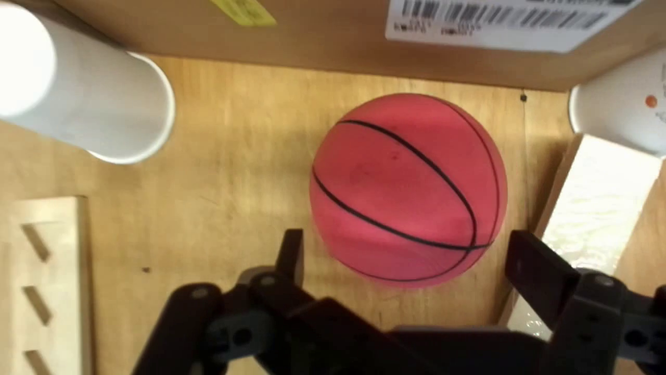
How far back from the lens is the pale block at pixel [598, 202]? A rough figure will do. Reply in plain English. The camera sees the pale block at pixel [598, 202] at a depth of 10 inches.
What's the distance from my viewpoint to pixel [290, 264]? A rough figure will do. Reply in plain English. Pixel [290, 264] has a depth from the camera of 5 inches.
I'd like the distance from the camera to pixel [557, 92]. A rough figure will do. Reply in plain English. The distance between the lens and pixel [557, 92] is 12 inches.
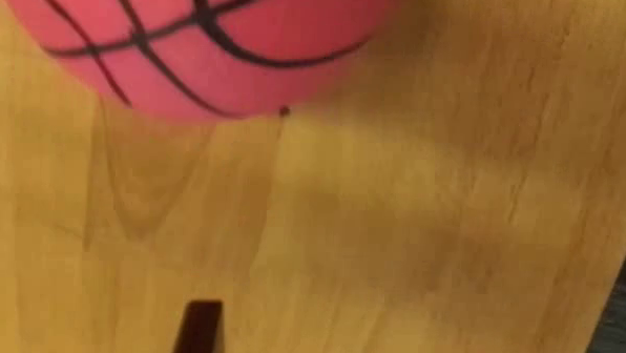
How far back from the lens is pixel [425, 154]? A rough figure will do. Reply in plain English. The camera sees pixel [425, 154] at a depth of 12 inches.
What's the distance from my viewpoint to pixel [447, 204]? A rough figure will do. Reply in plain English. Pixel [447, 204] has a depth from the camera of 12 inches.
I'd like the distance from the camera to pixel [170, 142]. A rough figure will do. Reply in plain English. The distance between the lens and pixel [170, 142] is 12 inches.
